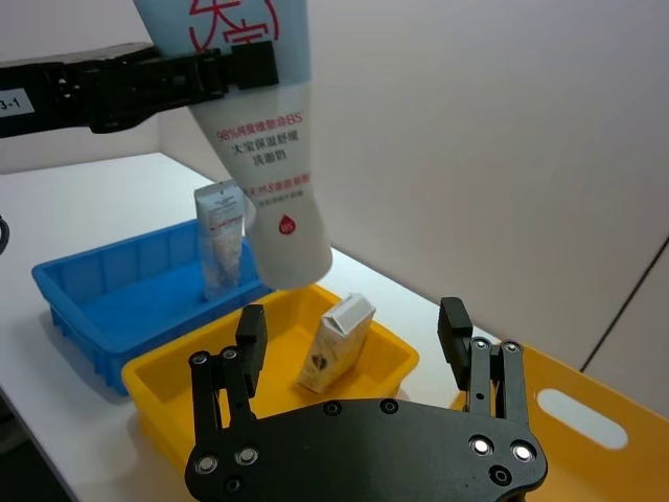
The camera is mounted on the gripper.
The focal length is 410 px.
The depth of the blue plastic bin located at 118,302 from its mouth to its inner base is 70 mm.
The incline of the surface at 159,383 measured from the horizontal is 88 deg.
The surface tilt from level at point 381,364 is 87 deg.
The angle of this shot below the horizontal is 31 deg.
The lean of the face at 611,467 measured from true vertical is 6 deg.
